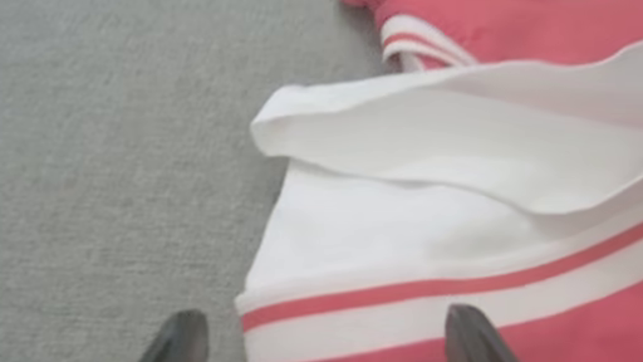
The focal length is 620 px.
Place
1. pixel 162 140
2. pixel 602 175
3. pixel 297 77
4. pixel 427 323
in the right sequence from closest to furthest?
pixel 427 323, pixel 602 175, pixel 162 140, pixel 297 77

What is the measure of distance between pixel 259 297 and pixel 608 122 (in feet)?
0.331

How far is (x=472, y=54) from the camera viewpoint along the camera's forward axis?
0.663 ft

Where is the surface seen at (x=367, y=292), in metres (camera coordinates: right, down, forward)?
(0.010, 0.025, 0.138)

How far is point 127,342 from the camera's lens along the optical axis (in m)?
0.146

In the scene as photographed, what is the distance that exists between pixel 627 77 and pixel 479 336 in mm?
98

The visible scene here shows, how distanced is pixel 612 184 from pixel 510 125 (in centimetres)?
3.0

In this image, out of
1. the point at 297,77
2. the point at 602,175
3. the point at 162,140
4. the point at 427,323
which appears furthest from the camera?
the point at 297,77

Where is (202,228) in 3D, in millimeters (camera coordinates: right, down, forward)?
(-33, 13, 173)

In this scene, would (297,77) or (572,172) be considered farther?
(297,77)

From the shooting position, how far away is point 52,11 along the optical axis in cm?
26.0

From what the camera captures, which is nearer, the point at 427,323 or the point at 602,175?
the point at 427,323

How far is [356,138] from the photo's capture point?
6.76 inches

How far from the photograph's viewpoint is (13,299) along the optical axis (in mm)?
154

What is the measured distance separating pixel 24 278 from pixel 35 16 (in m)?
0.140

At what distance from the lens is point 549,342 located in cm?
13.5

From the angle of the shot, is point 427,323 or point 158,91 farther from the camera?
point 158,91

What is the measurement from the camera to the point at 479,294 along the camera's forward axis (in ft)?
0.462

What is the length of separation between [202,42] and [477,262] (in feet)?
0.478

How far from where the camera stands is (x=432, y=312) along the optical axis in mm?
136

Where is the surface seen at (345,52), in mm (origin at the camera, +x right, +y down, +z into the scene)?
(9, -48, 240)

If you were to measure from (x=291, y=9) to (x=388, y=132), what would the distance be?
114mm

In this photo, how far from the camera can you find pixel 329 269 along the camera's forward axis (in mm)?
143
